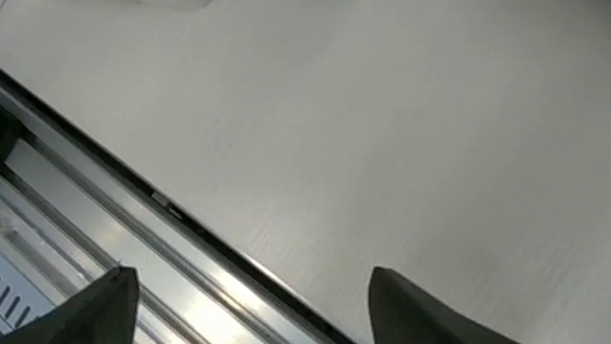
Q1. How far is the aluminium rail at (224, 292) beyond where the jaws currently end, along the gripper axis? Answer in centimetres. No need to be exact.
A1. Approx. 10 cm

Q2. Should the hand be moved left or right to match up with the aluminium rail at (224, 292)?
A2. Left

